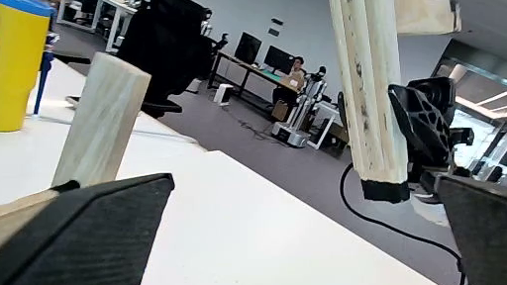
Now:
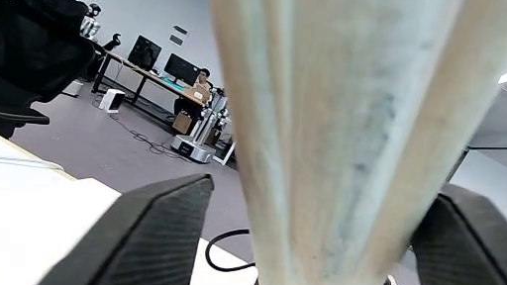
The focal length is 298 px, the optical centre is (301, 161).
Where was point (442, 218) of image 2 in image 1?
on the gripper
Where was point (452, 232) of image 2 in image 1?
on the gripper
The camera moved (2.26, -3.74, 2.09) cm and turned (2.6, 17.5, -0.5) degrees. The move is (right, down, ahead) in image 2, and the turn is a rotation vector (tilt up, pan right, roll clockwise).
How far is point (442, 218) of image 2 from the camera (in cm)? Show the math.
Same point in image 1: it moves with the camera, so can't triangulate
Depth by eye ≈ 6.8 cm
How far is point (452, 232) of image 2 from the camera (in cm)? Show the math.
Same point in image 1: it moves with the camera, so can't triangulate
Depth by eye ≈ 6.4 cm
